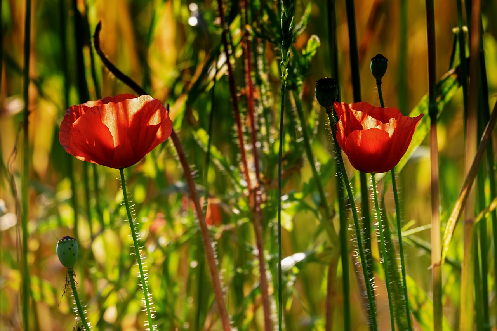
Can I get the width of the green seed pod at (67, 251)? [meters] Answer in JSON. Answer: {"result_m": 0.012}
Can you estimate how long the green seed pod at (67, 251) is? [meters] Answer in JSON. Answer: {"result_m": 0.018}
